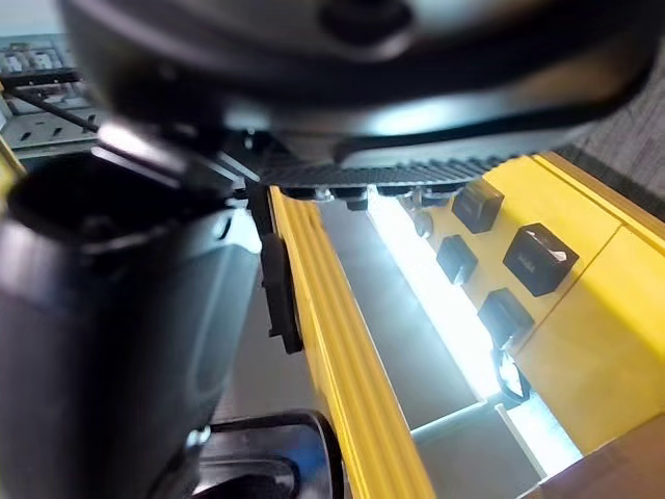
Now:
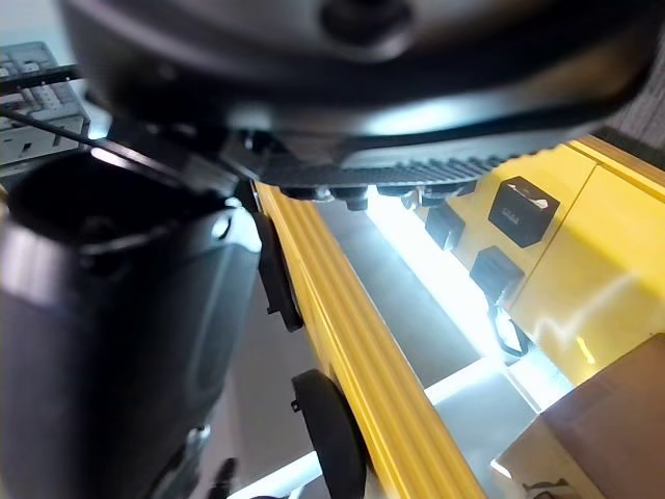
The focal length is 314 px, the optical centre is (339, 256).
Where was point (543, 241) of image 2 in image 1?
[558, 293]
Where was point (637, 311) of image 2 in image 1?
[648, 379]
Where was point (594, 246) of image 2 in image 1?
[610, 306]
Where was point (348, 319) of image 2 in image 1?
[353, 376]
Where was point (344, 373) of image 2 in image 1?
[343, 435]
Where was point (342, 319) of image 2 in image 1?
[347, 375]
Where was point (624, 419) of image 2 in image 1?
[624, 496]
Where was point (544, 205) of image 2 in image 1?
[563, 257]
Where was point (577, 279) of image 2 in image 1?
[588, 336]
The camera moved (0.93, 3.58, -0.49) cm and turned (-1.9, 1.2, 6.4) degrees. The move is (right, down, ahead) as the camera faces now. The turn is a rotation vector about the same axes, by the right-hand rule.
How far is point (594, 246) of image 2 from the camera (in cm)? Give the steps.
Match in image 1: (610, 306)
Lens distortion: small
With the camera's turn undone = (610, 306) rotated by (1.9, -1.2, -6.4) degrees = (601, 265)
Parallax in y = 265 - 246 = 19 px
Pixels from centre = 265 - 256 = 9 px
Depth = (focal length * move down - pixels from centre * move ahead) / parallax = (314 * 3.58 - 9 * (-0.49)) / 19 = (1124.12 - (-4.41)) / 19 = 1128.53 / 19 = 59.4 cm
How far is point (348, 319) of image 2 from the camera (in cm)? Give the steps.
Match in image 1: (353, 376)
Lens distortion: small
With the camera's turn undone = (353, 376) rotated by (1.9, -1.2, -6.4) degrees = (359, 362)
Parallax in y = 362 - 319 = 43 px
Pixels from centre = 362 - 256 = 106 px
Depth = (focal length * move down - pixels from centre * move ahead) / parallax = (314 * 3.58 - 106 * (-0.49)) / 43 = (1124.12 - (-51.94)) / 43 = 1176.06 / 43 = 27.4 cm
